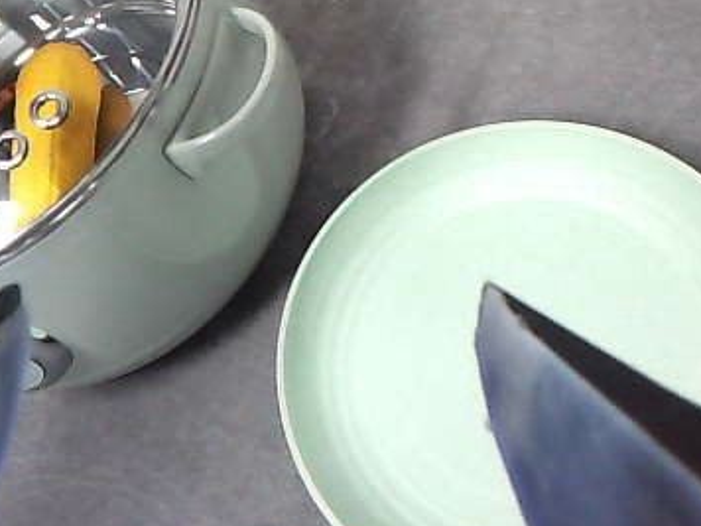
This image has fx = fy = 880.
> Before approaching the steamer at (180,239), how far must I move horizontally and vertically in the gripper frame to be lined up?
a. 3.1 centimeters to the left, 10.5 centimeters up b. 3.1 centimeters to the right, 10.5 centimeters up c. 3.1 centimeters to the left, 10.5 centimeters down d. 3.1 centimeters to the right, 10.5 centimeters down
c.
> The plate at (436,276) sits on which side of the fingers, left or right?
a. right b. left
a.
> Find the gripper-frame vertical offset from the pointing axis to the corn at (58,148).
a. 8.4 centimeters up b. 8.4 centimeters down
b.
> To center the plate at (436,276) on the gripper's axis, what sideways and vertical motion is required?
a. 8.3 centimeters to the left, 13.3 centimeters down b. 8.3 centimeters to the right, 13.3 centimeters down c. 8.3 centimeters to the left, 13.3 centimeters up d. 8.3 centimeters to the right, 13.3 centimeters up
b.
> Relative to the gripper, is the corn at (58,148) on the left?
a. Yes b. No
a.
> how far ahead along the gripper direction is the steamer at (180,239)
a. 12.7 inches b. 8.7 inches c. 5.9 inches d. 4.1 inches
b.
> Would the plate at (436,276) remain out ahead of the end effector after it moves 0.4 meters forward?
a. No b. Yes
a.
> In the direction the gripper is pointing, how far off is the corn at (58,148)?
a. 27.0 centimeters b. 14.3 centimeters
a.
